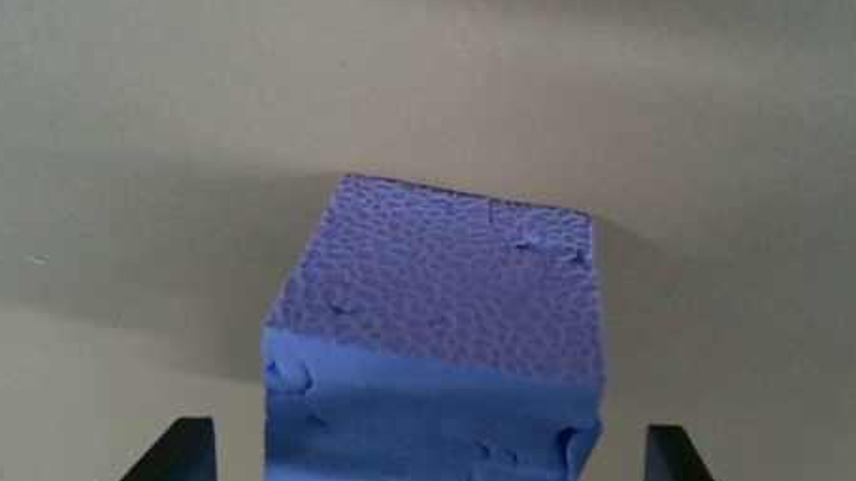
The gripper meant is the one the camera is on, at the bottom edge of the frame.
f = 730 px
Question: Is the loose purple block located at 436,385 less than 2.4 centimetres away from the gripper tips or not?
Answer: nope

